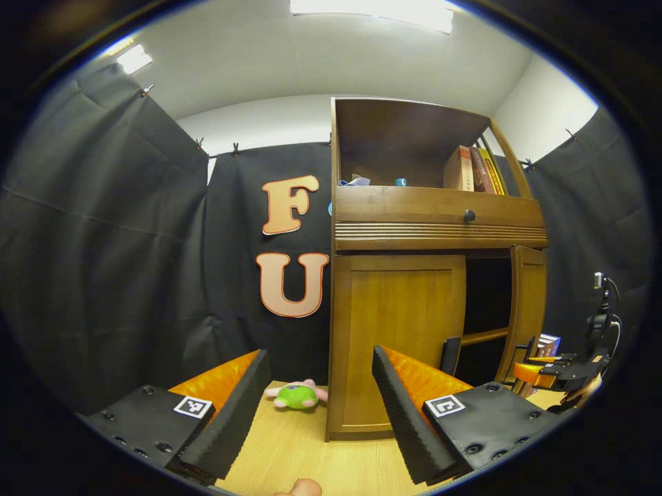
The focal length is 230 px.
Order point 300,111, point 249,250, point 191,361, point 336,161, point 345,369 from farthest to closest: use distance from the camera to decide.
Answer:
1. point 300,111
2. point 249,250
3. point 191,361
4. point 336,161
5. point 345,369

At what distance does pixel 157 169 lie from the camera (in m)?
0.610

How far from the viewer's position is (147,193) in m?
0.570

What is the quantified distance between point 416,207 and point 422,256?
11.6 cm

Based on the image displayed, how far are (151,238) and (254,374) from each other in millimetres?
772

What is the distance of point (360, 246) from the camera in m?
0.414

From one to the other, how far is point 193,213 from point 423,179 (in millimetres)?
1034

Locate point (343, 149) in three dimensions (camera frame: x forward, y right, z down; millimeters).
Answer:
(859, 59, -481)

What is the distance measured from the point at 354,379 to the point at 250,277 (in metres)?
0.722

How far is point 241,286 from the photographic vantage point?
95.2cm

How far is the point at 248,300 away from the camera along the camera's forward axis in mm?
941

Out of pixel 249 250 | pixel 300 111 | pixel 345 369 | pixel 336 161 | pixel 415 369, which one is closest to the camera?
pixel 415 369

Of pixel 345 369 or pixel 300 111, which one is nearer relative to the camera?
pixel 345 369

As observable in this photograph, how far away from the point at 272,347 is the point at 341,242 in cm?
78.6

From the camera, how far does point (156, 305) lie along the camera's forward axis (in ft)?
1.868

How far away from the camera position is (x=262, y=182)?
40.94 inches

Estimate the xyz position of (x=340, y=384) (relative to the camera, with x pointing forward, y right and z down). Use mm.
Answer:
(385, 26, 327)

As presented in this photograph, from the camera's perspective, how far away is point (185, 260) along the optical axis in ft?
2.552

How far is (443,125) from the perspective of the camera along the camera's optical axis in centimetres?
65.3

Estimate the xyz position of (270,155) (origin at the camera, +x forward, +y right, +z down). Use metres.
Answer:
(1.103, -0.331, -0.592)

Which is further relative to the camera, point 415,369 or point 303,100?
point 303,100

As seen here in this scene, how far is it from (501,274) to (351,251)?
56.8 centimetres

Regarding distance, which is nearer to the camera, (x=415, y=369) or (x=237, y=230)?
(x=415, y=369)
